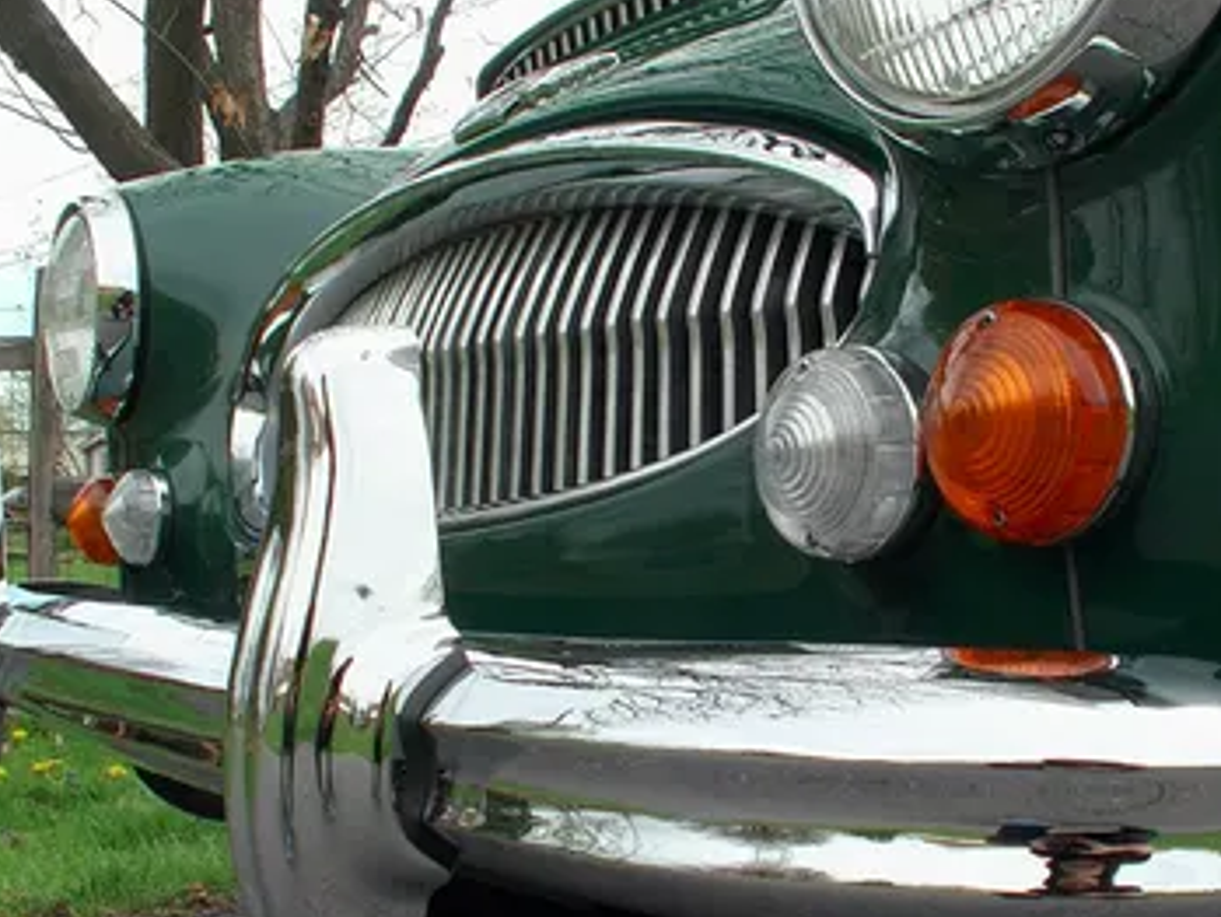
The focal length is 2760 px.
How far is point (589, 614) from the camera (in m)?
1.721
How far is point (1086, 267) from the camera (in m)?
1.452
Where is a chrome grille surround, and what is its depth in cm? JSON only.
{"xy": [596, 292], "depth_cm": 179.6}
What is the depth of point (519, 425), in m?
1.844
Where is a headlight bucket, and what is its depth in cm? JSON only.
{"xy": [92, 309], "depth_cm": 233.1}
